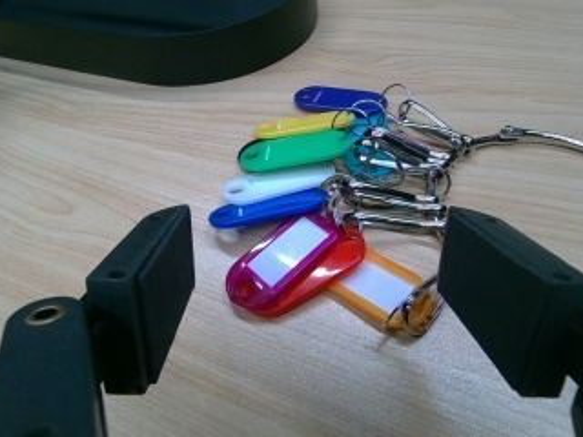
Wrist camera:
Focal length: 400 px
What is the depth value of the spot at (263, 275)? Approx. 13.3 centimetres.
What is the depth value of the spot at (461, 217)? Approx. 9.3 centimetres.
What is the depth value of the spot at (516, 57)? Approx. 21.7 centimetres.
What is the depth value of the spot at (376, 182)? Approx. 15.6 centimetres.
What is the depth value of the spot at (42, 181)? Approx. 18.2 centimetres.
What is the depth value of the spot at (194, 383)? Approx. 11.9 centimetres.
